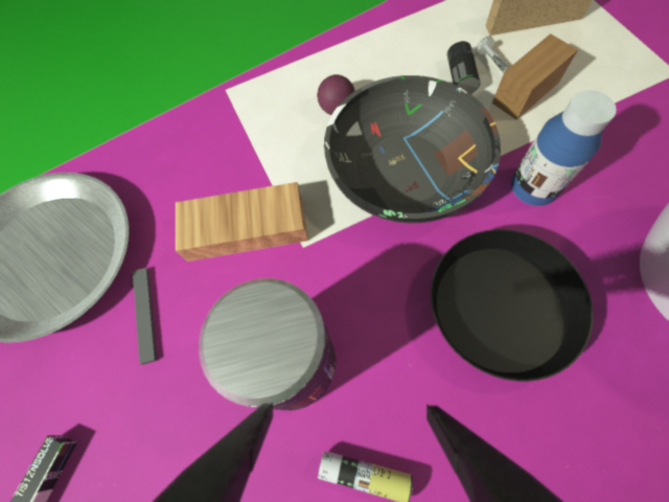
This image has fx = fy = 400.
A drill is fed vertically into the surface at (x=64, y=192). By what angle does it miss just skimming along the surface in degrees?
about 58°
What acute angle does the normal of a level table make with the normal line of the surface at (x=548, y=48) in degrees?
about 0°
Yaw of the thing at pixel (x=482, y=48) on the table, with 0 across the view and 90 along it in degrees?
about 66°
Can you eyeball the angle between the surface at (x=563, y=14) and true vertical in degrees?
about 0°
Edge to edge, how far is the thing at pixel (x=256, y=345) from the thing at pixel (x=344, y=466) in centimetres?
about 3.4 cm
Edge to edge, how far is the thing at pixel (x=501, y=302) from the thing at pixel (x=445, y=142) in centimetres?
about 2.1 cm
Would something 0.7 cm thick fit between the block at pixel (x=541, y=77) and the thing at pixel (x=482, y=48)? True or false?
true
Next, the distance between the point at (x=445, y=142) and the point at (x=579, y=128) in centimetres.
about 12.8 cm
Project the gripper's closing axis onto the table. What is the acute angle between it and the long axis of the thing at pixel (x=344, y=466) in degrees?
about 13°
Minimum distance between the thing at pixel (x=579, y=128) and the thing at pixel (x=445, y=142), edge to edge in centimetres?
about 2.3 cm
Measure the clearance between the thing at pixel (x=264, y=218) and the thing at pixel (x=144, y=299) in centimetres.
about 3.6 cm
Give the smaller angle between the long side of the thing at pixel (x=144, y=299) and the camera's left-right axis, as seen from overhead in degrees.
about 75°
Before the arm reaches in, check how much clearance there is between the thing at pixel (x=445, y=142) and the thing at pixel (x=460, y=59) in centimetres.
about 3.4 cm
